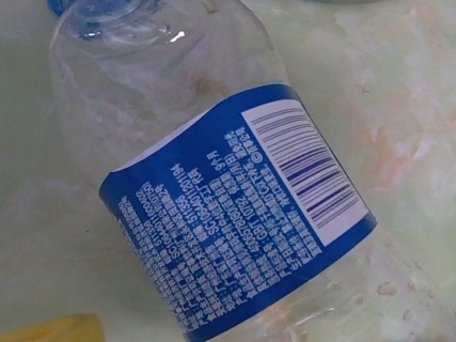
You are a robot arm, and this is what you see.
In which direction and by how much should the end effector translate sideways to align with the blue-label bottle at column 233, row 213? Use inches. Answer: left: 0.5 in
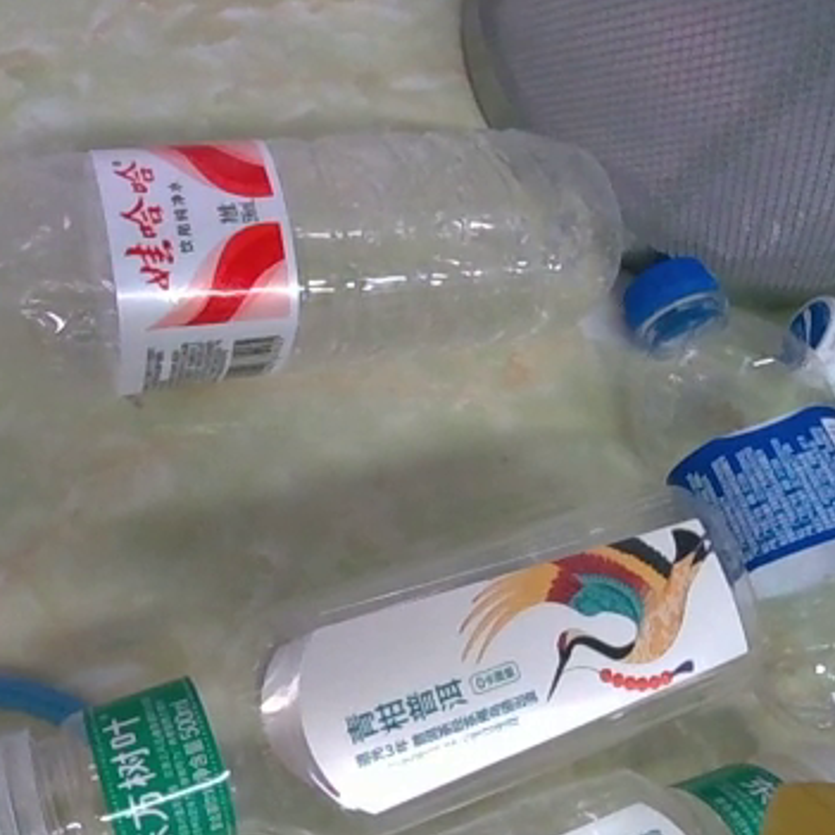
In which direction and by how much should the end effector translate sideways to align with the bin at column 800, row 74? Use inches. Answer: right: 5.1 in
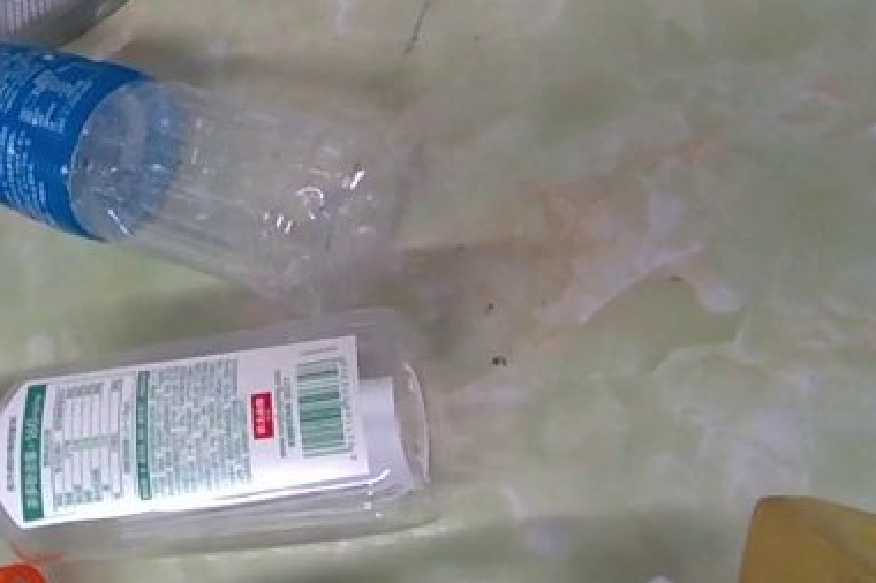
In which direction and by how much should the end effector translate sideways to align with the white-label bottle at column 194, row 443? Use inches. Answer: left: 1.5 in
